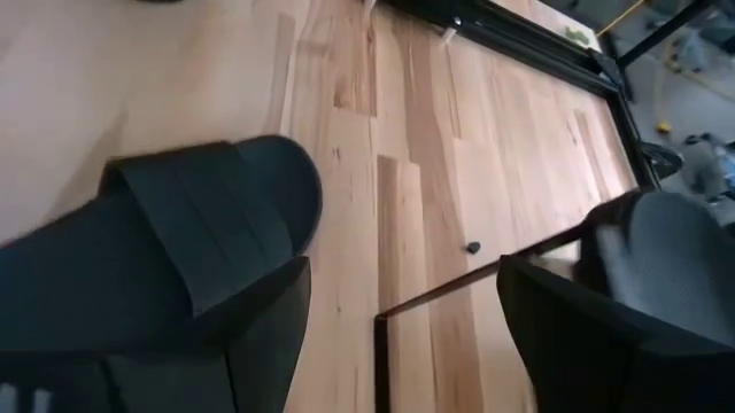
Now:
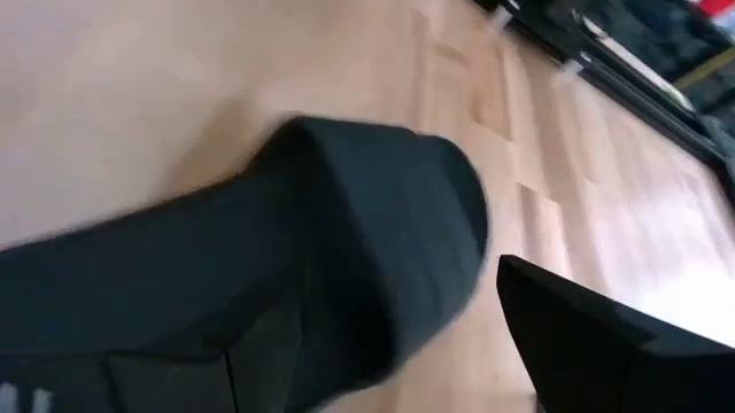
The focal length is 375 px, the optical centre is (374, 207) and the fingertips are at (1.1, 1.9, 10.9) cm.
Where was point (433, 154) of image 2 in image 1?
[252, 159]
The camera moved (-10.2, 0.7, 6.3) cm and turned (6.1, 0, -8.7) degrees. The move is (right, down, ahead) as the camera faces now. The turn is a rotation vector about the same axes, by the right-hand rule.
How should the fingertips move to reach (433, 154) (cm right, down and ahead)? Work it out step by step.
In image 1: (252, 159)
Lens distortion: small
With the camera's turn undone = (252, 159) rotated by (-6.1, 0, 8.7) degrees = (259, 181)
Shift in x = 259 − 433 = -174 px
Pixels from centre = 259 − 374 = -115 px
Depth = (focal length × move right − pixels from centre × move ahead) / shift = (375 × (-10.2) − (-115) × 6.3) / (-174) = (-3825 − (-724.5)) / (-174) = -3100.5 / (-174) = 17.8 cm
Right of the camera = (x − centre x) × depth / focal length = (433 − 374) × 17.8 / 375 = 2.8 cm
Down from the camera = (y − centre y) × depth / focal length = (154 − 207) × 17.8 / 375 = -2.5 cm
From the fingertips = (right, down, depth) − fingertips = (2.8, -2.5, 17.8) − (1.1, 1.9, 10.9) = (1.7, -4.4, 6.9) cm
Would the fingertips close on that exact spot? no
